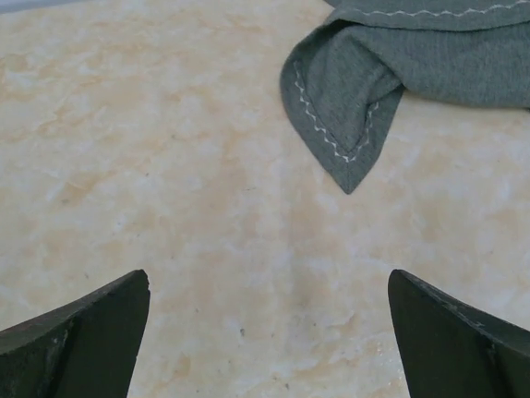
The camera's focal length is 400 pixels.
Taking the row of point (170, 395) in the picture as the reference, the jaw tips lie above it.
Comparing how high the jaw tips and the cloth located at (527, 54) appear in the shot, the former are lower.
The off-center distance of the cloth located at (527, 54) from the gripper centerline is 220 millimetres right.
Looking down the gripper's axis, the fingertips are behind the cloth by 252 millimetres.
